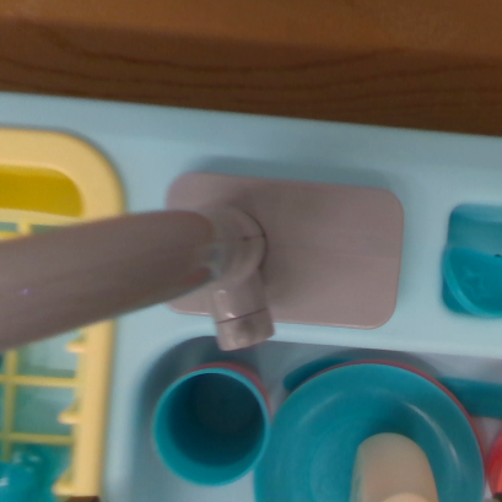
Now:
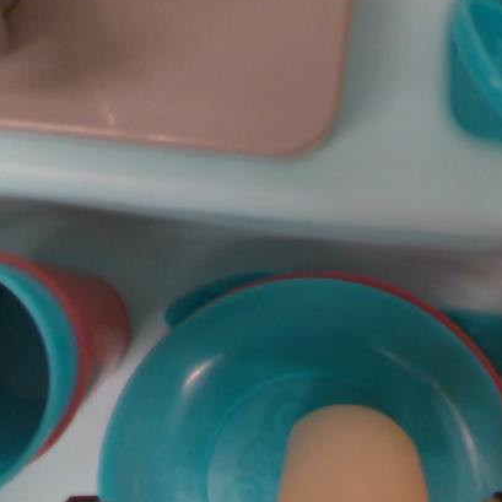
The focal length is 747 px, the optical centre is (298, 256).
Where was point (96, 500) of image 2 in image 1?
on the gripper
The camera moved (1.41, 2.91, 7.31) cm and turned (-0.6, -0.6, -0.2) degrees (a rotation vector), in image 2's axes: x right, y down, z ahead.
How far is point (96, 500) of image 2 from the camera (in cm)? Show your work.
In image 1: it moves with the camera, so can't triangulate
Estimated depth ~ 14.3 cm
